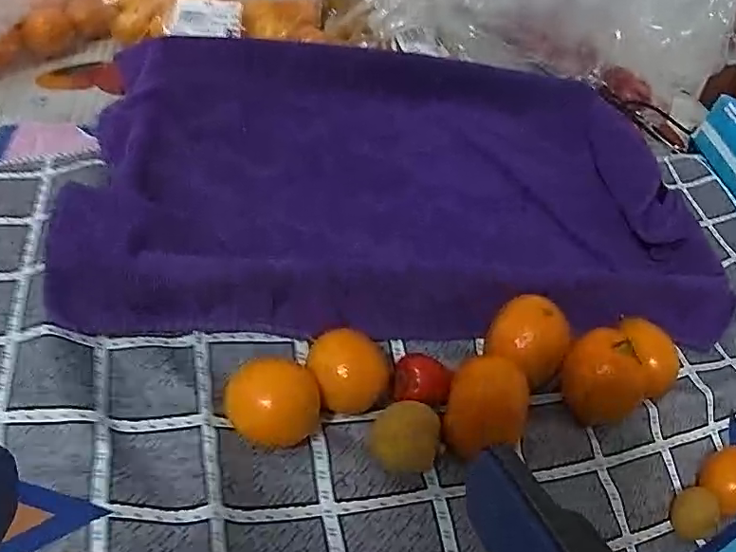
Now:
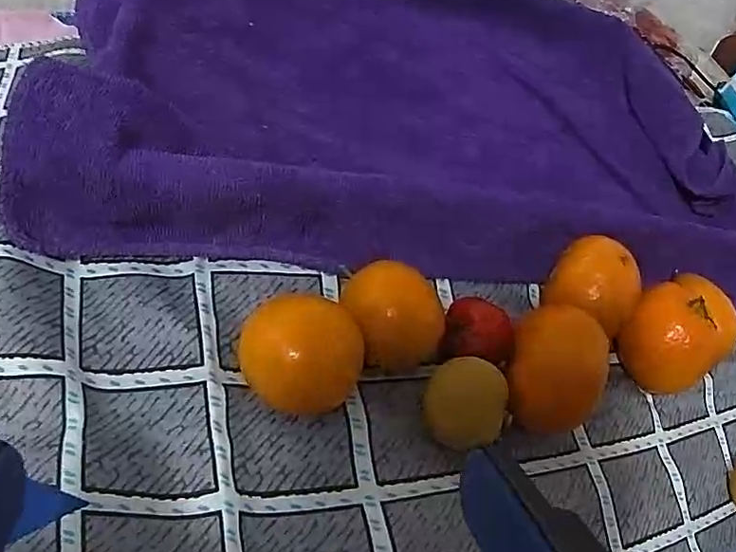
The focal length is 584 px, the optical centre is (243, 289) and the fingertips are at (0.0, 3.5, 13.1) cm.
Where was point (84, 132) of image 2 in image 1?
[107, 237]
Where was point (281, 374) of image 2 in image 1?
[254, 418]
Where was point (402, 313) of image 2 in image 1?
[351, 370]
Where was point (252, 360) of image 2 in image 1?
[233, 408]
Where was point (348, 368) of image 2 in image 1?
[308, 413]
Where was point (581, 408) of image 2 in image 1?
[505, 440]
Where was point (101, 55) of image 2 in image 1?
[119, 168]
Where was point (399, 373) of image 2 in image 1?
[354, 415]
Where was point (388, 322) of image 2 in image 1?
[339, 377]
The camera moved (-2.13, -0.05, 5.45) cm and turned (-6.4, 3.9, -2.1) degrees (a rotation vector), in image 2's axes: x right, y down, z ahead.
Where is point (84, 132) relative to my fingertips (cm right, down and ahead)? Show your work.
In image 1: (107, 237)
Lens distortion: too large to triangulate
Estimated depth ≈ 15.8 cm
Right of the camera ≈ -4.5 cm
Down from the camera ≈ -4.5 cm
Offset = (right, down, depth) - fingertips = (-4.5, -4.5, 15.8) - (0.0, 3.5, 13.1) = (-4.5, -8.0, 2.7) cm
Is that point where the fingertips would close? no
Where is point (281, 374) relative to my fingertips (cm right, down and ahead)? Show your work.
In image 1: (254, 418)
Lens distortion: small
Corrected for the turn = (254, 418) rotated by (6.4, -3.9, 2.1) degrees = (211, 351)
Parallax in x = 211 - 281 = -70 px
Pixels from centre = 211 - 243 = -32 px
Depth = (focal length * move right - pixels from centre * move ahead) / parallax = (584 * (-2.13) - (-32) * 5.45) / (-70) = (-1243.92 - (-174.4)) / (-70) = -1069.52 / (-70) = 15.3 cm
Right of the camera = (x - centre x) * depth / focal length = (281 - 243) * 15.3 / 584 = 1.0 cm
Down from the camera = (y - centre y) * depth / focal length = (374 - 289) * 15.3 / 584 = 2.2 cm
Offset = (right, down, depth) - fingertips = (1.0, 2.2, 15.3) - (0.0, 3.5, 13.1) = (1.0, -1.3, 2.2) cm
Is that point where the fingertips would close? no
